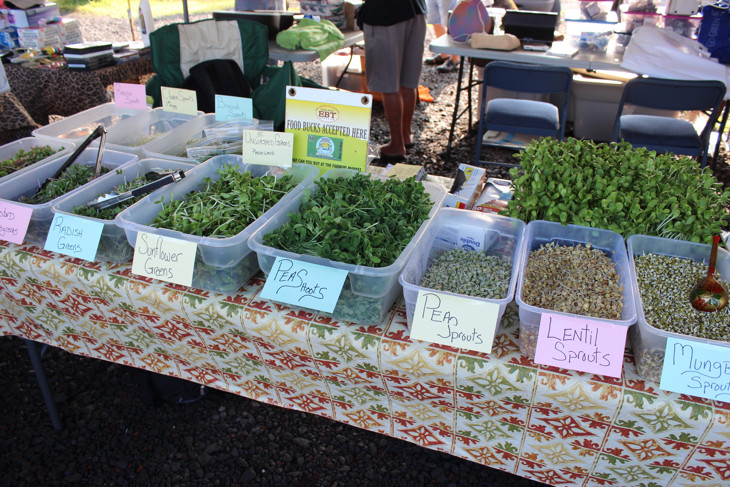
(1) The metal tongs at <138, 191> and the green cloth at <312, 37>: which one is nearer to the camera? Answer in a sentence.
Solution: Between the metal tongs at <138, 191> and the green cloth at <312, 37>, the lens is nearest to the metal tongs.
(2) Can you tell whether the black backpack at <216, 82> is broader than 0.2 metres? Return a boolean.
Solution: True
(3) Edge to edge, how wide is the plastic storage tub at <212, 251>? Answer in a sentence.
Solution: The plastic storage tub at <212, 251> is roughly 0.29 metres across.
(4) The plastic storage tub at <212, 251>, length end to end? Answer in a sentence.
Solution: The maximum extent of the plastic storage tub at <212, 251> is roughly 0.44 metres.
